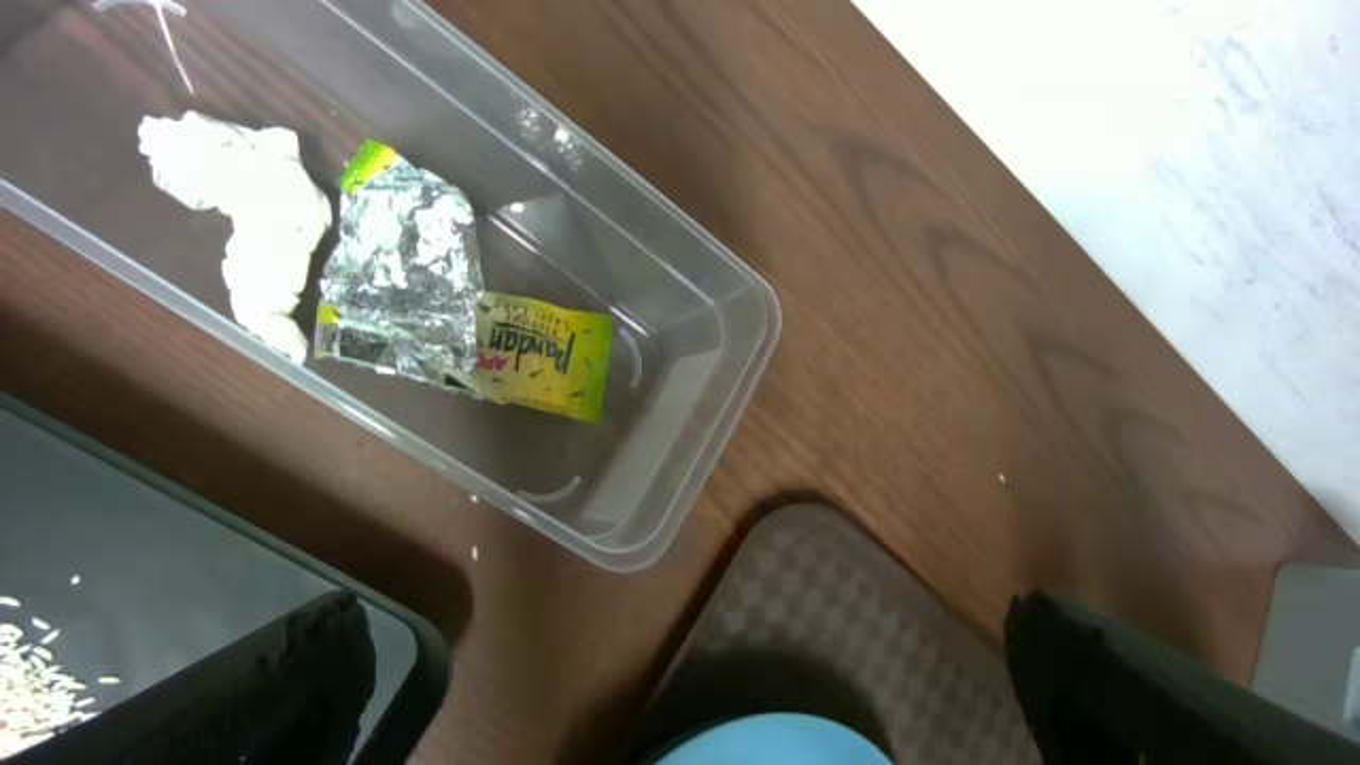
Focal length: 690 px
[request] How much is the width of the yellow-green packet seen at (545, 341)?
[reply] roughly 62 millimeters
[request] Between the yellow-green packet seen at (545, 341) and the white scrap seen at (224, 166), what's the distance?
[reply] roughly 147 millimeters
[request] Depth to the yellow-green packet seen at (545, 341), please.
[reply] roughly 333 millimeters
